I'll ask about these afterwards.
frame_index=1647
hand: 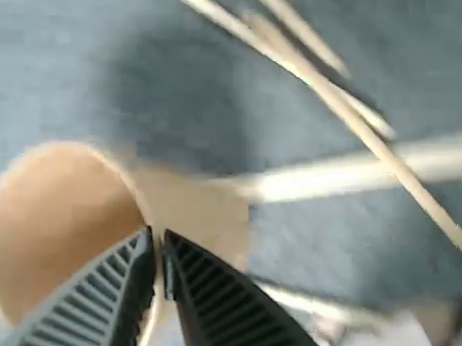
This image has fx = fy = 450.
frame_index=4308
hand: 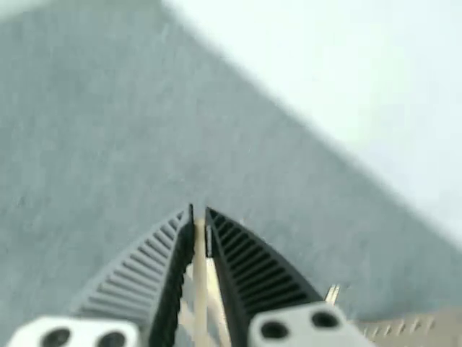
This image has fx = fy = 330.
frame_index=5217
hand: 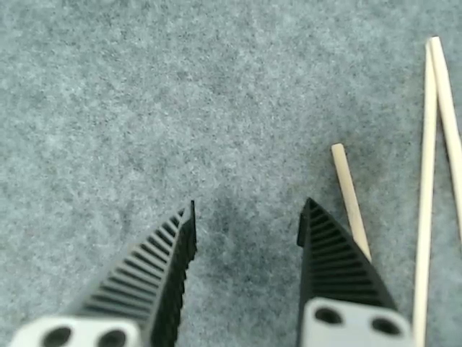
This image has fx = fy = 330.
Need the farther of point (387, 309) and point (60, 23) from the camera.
point (60, 23)
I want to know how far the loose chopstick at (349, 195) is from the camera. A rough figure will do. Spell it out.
sixteen centimetres
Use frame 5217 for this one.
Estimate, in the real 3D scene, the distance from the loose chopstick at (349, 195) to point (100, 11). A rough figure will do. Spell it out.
fifteen centimetres
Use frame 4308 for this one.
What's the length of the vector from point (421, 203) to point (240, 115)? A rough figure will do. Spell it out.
twenty-nine centimetres
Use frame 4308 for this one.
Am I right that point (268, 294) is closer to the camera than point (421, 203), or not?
yes
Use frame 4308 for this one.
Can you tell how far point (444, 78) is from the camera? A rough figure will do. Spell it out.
thirty-six centimetres
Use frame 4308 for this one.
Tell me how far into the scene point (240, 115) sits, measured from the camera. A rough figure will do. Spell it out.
forty-seven centimetres
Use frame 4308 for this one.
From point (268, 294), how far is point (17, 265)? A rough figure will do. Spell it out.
thirty centimetres
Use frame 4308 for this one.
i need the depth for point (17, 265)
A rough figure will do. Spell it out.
thirty centimetres
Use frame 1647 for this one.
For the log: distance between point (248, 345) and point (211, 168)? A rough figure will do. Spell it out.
fourteen centimetres
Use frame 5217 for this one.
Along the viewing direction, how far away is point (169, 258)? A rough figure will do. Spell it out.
ten centimetres
